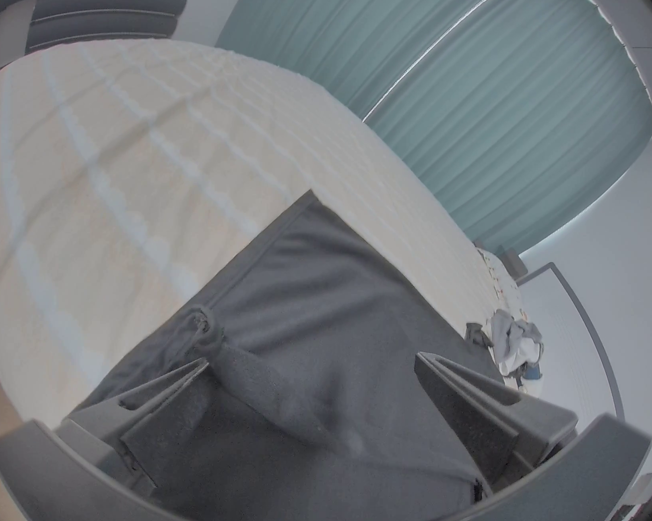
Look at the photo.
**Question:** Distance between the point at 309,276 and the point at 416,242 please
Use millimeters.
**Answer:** approx. 333 mm

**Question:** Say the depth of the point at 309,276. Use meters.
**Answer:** approx. 0.185 m

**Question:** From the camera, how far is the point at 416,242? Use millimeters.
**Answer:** approx. 434 mm

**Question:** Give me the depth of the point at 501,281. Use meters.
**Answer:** approx. 1.041 m

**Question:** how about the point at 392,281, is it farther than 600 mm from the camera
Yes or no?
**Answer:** no

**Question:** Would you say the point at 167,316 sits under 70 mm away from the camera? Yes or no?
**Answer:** no

